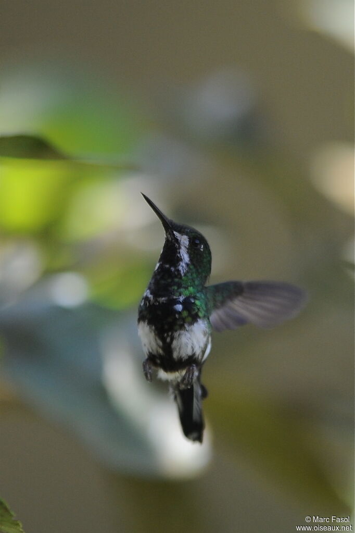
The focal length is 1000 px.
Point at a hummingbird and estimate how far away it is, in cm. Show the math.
Pixel: (197, 317)
Endpoints: (185, 434), (206, 239)
Size in the image = sqrt((206 - 185)^2 + (434 - 239)^2) = 196 px
True size: about 6.3 cm
Depth = focal length * true size / size in the image = 1000 * 6.3 / 196 = 32.1 cm
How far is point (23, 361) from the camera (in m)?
0.487
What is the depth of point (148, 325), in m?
0.306
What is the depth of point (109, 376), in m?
0.486
